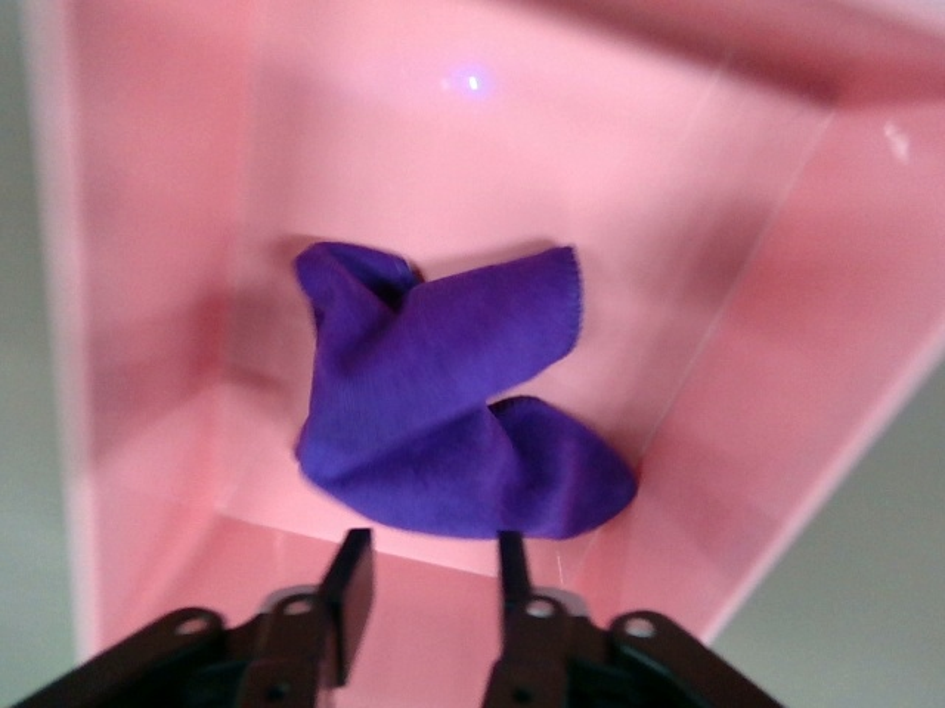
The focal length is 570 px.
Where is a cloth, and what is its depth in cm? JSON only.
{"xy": [442, 419], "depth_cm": 24.3}
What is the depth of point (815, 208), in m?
0.219
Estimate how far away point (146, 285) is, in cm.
19.9
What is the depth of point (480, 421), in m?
0.270
